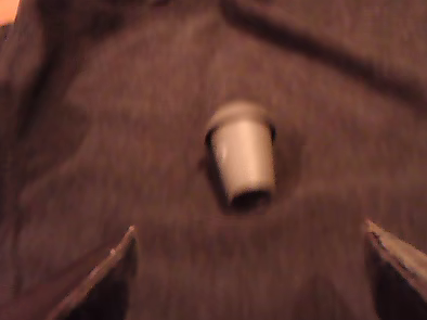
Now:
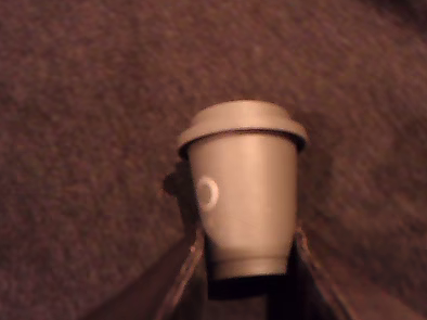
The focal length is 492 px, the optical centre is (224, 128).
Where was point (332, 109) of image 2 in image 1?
[316, 131]
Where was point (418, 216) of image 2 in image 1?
[360, 185]
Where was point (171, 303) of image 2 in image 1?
on the gripper
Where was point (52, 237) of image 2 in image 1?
[144, 181]
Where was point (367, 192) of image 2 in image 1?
[331, 172]
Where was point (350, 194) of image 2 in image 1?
[320, 173]
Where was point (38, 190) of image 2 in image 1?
[139, 160]
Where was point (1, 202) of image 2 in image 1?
[118, 164]
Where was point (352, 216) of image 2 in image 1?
[319, 183]
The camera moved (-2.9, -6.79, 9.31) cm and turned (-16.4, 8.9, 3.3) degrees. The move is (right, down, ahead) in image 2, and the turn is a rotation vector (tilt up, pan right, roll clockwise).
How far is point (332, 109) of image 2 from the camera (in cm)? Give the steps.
Match in image 1: (316, 131)
Lens distortion: small
Without the rotation = (316, 131) rotated by (16.4, -8.9, -3.3) degrees = (236, -16)
Disparity in y = -16 - 109 = -125 px
Pixels from centre = -16 - 128 = -144 px
Depth = (focal length * move down - pixels from centre * move ahead) / disparity = (492 * (-6.79) - (-144) * 9.31) / (-125) = (-3340.68 - (-1340.64)) / (-125) = -2000.04 / (-125) = 16.0 cm
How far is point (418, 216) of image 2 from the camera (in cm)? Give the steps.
Match in image 1: (360, 185)
Lens distortion: small
Without the rotation = (360, 185) rotated by (16.4, -8.9, -3.3) degrees = (280, 38)
Disparity in y = 38 - 216 = -178 px
Pixels from centre = 38 - 128 = -90 px
Depth = (focal length * move down - pixels from centre * move ahead) / disparity = (492 * (-6.79) - (-90) * 9.31) / (-178) = (-3340.68 - (-837.9)) / (-178) = -2502.78 / (-178) = 14.1 cm
